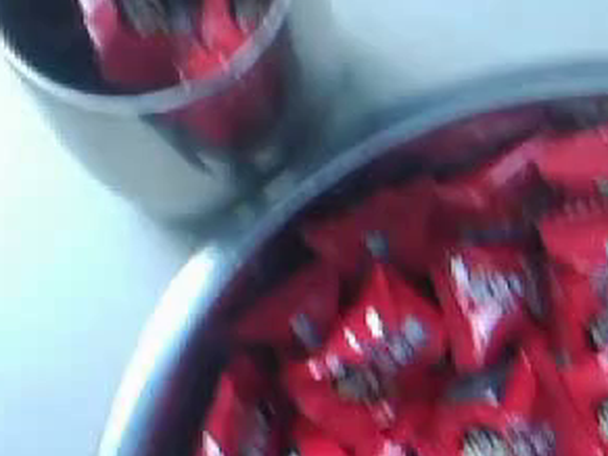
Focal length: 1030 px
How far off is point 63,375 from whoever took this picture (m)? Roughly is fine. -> About 0.27 meters
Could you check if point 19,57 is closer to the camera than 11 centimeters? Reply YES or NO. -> NO
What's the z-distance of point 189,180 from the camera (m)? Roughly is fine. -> About 0.23 meters
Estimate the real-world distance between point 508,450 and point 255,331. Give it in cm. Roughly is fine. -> About 6 centimeters
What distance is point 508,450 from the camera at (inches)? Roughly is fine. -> About 9 inches
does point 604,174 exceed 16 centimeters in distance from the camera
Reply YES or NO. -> YES
